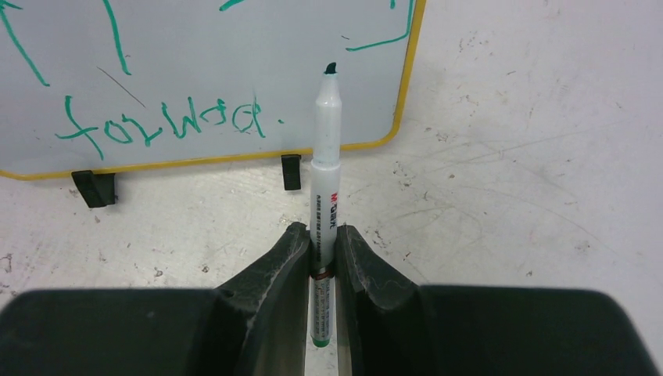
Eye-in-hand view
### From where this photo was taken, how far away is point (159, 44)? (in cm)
19 cm

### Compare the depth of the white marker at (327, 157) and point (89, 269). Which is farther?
point (89, 269)

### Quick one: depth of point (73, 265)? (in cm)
27 cm

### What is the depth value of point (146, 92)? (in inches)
8 in

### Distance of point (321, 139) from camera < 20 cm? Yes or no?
yes

